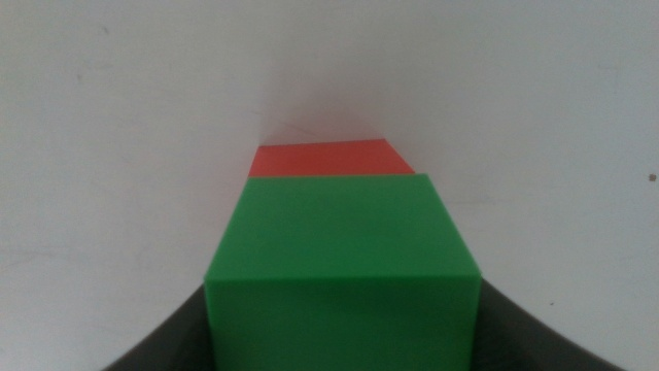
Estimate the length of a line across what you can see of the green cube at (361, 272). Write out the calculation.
Real size ≈ 5.5 cm
Edge pixels: (207, 272), (479, 272)
Size in pixels = 479 − 207 = 272 px
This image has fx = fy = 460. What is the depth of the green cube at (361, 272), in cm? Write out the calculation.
Depth = focal length × real size ÷ size in pixels = 460 × 5.5 ÷ 272 = 9.3 cm
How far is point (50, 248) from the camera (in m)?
0.181
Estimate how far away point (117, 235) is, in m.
0.181
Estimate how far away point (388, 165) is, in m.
0.169
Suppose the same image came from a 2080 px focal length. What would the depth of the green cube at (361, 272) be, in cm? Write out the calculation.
Depth = focal length × real size ÷ size in pixels = 2080 × 5.5 ÷ 272 = 42.1 cm
